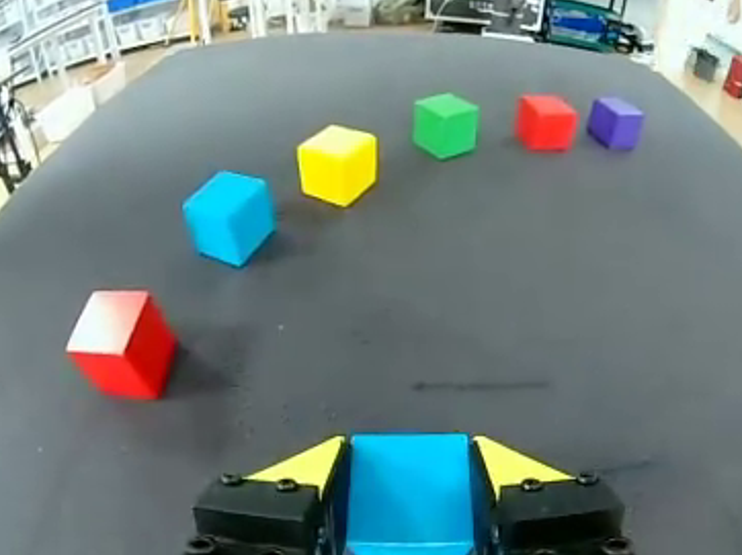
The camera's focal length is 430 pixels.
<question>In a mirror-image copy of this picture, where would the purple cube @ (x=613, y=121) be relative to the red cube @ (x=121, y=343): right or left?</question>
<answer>left</answer>
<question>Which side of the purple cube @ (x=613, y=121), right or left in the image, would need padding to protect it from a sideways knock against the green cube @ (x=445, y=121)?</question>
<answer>left</answer>
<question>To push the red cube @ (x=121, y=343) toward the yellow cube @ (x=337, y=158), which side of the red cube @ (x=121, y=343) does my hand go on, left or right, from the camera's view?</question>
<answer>left</answer>
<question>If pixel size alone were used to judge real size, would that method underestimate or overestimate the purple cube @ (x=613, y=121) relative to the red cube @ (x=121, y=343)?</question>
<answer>underestimate</answer>
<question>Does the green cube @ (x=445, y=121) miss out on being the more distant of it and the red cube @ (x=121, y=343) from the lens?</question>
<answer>no</answer>
